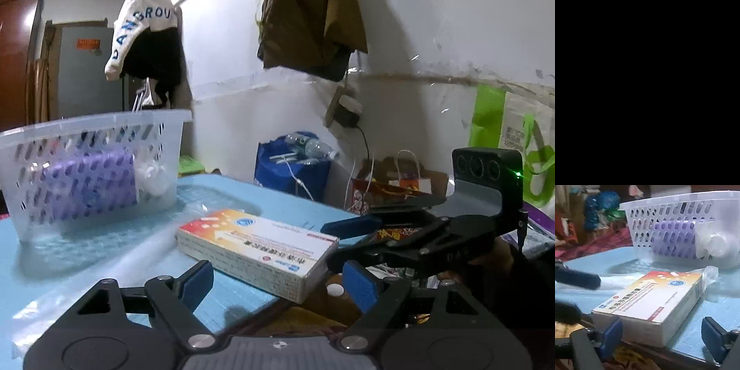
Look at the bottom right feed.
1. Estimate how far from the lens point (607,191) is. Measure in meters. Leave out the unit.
3.44
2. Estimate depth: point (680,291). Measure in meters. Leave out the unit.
0.19
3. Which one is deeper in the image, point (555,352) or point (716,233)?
point (716,233)
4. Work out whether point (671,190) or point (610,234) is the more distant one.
point (671,190)
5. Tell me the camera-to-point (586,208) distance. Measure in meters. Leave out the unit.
3.60
